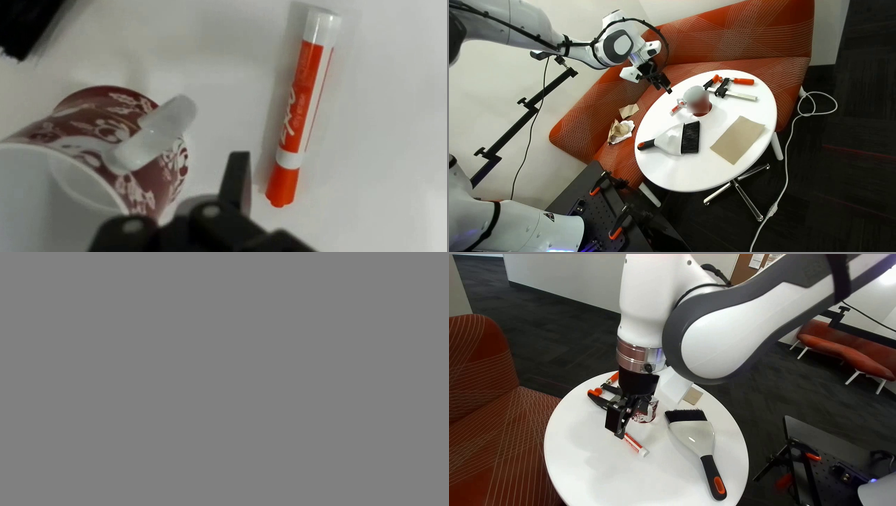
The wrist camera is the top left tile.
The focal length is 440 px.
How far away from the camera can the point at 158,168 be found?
236 mm

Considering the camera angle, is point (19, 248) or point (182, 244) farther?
point (19, 248)

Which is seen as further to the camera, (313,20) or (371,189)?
(371,189)

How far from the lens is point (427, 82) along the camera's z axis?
0.795 feet

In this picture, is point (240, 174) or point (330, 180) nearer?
point (240, 174)

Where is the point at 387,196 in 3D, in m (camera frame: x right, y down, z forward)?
(0.105, 0.046, 0.271)

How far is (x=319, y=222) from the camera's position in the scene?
286 millimetres

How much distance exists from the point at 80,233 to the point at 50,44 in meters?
0.111

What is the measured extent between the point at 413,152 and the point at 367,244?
2.81 inches

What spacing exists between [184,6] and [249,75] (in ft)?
0.173

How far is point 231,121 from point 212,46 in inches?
1.85

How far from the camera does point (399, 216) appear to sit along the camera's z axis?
0.275 meters

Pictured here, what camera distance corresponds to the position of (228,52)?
0.255m

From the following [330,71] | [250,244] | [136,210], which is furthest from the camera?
[330,71]

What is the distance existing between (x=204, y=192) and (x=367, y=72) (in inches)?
5.06

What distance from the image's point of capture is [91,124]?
22.2cm

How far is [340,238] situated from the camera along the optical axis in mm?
288

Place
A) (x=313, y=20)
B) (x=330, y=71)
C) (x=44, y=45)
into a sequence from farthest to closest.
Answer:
1. (x=44, y=45)
2. (x=330, y=71)
3. (x=313, y=20)

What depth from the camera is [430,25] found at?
23.1cm

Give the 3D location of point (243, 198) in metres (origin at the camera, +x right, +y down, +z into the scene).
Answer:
(0.006, 0.022, 0.132)

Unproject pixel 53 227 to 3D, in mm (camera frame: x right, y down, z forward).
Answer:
(-94, 57, 265)

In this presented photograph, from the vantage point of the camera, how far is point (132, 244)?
10.5 centimetres

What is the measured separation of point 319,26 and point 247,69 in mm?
51
